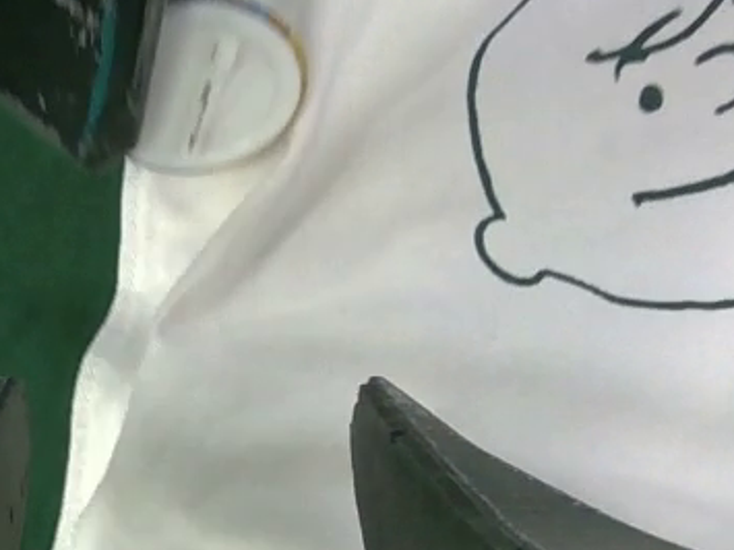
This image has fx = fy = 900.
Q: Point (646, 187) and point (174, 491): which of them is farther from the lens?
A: Point (646, 187).
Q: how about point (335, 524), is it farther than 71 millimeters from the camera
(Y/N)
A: Y.
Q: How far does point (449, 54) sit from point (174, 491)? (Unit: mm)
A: Around 115 millimeters.
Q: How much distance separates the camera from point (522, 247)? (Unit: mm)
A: Around 198 millimeters.
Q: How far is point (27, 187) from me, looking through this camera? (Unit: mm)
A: Around 201 millimeters.
